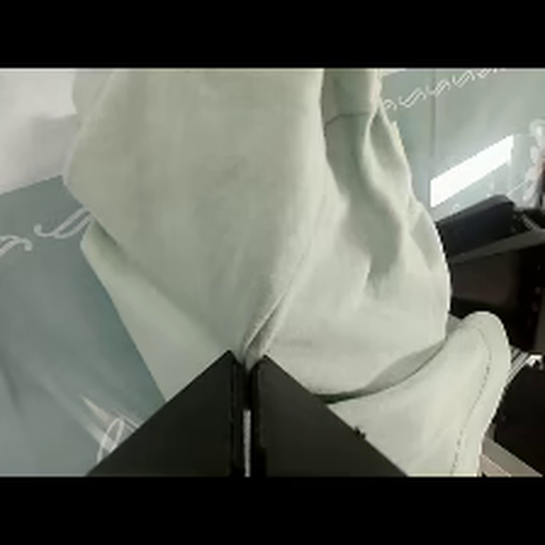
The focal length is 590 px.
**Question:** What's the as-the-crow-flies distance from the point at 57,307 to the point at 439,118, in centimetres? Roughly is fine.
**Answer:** 30 centimetres

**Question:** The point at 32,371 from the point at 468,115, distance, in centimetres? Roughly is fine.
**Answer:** 36 centimetres

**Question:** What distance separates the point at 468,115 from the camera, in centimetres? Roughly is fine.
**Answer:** 43 centimetres

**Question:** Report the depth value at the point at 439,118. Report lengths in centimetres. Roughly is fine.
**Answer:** 41 centimetres

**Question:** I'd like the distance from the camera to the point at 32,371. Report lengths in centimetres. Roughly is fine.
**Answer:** 23 centimetres

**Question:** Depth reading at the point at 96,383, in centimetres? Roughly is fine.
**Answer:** 25 centimetres

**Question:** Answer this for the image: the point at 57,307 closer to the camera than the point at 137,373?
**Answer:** yep

